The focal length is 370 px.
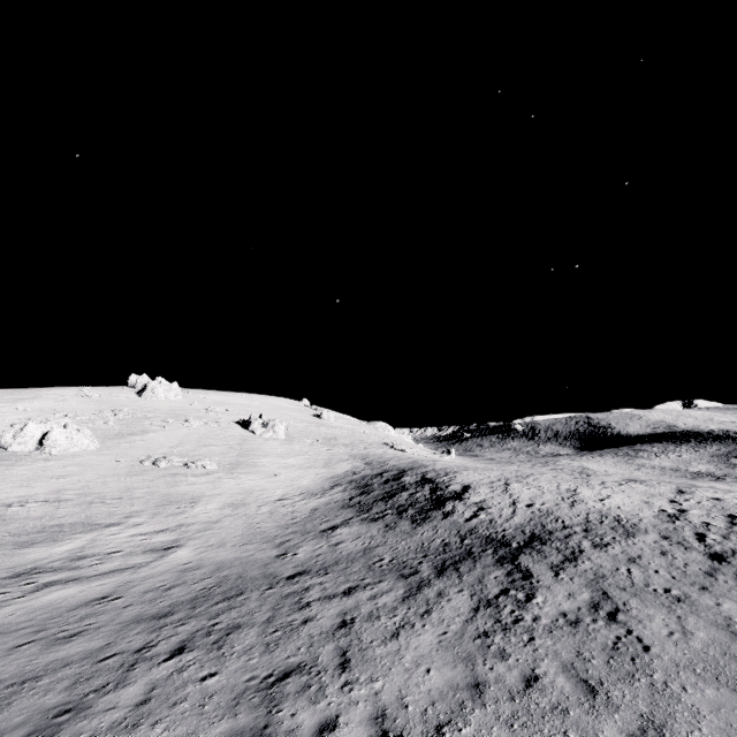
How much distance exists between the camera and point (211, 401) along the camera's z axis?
6819cm

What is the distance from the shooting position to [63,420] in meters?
42.7

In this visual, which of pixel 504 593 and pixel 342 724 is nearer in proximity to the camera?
pixel 342 724

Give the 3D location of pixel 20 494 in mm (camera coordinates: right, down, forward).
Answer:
(-23323, 8442, 24672)

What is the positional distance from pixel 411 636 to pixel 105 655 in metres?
7.67

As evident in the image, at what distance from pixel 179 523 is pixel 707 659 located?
2409 centimetres

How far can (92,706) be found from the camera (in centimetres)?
739

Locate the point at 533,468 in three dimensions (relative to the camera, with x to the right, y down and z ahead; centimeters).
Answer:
(2497, 1505, 5569)

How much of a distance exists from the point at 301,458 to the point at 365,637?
36552 mm

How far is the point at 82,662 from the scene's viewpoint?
8.94 metres

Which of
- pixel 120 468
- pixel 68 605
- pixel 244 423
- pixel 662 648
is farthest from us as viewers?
pixel 244 423

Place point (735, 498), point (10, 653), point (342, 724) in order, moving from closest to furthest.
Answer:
1. point (342, 724)
2. point (10, 653)
3. point (735, 498)

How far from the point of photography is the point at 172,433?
46.2 m

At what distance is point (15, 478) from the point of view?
2730 cm

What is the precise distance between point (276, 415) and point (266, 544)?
55182 millimetres

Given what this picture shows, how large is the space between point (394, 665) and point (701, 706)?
219 inches

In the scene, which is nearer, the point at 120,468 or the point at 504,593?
the point at 504,593

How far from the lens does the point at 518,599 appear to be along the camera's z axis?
1072 cm

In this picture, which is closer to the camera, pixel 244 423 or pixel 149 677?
pixel 149 677

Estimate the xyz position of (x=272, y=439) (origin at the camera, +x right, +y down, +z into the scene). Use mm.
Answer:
(-13724, 10108, 52594)

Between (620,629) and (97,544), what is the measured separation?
22335 mm

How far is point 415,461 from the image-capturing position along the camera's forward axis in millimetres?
42969

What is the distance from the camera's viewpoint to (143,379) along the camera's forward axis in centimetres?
6575
